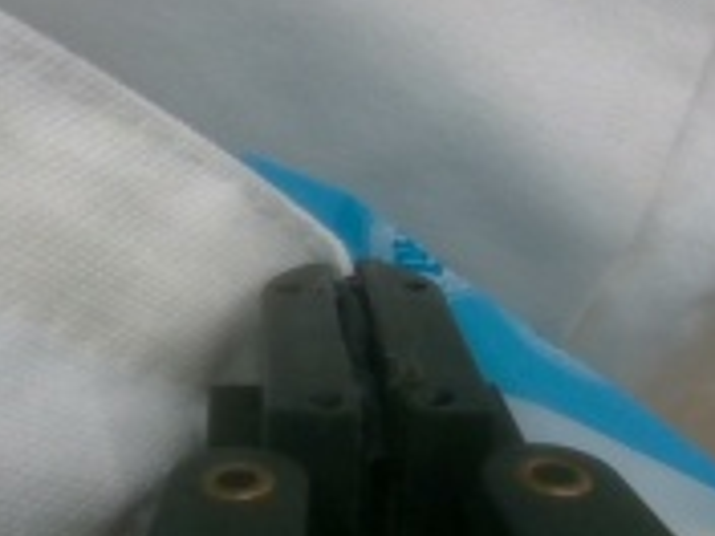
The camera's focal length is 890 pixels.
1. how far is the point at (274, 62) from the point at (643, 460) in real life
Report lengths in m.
0.127 m
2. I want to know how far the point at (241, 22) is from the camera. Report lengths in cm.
19.0 cm
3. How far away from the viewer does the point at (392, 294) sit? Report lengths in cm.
9.5 cm
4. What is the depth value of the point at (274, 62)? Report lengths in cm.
19.3 cm
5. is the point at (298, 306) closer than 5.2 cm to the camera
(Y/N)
N
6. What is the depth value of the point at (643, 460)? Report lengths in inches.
3.7 in
